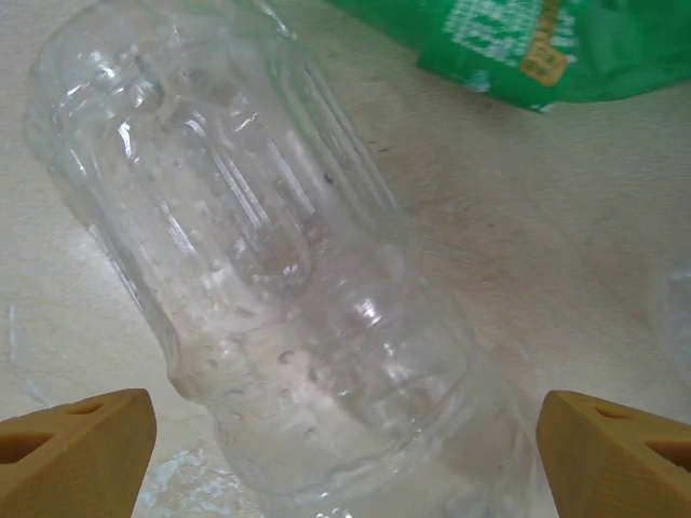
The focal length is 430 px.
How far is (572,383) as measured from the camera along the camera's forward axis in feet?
0.421

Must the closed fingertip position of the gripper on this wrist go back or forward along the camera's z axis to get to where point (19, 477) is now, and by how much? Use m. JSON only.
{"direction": "back", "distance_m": 0.035}

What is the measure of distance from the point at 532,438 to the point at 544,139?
9.1 cm

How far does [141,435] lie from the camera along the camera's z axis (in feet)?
0.295

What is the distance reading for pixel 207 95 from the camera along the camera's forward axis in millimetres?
120

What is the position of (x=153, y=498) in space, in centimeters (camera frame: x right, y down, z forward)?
(-7.0, 8.9, 15.6)

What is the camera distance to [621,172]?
11.4cm

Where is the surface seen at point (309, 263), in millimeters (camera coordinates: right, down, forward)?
(-10, 2, 125)

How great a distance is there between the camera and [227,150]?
12.2cm

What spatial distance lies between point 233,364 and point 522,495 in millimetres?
103

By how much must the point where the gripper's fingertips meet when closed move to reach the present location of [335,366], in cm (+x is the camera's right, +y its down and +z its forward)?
(-0.3, 0.0, 3.7)

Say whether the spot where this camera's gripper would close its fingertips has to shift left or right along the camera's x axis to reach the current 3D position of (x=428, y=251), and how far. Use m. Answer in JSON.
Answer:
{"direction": "right", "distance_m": 0.024}

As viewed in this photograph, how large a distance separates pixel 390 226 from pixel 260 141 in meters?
0.044

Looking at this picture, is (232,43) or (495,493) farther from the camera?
(495,493)

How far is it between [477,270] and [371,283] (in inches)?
1.23

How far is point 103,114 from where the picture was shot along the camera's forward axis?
0.409 feet

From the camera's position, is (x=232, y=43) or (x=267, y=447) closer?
(x=232, y=43)

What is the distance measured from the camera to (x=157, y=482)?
0.154 metres

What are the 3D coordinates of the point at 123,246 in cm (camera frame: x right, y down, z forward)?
(-6.9, -0.3, 13.3)

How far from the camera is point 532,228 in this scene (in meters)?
0.120

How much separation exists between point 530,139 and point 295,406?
0.106m

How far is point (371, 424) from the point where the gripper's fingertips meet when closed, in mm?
45

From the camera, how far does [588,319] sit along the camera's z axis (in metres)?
0.124

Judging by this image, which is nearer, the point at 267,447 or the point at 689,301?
the point at 689,301

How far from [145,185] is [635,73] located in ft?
0.417
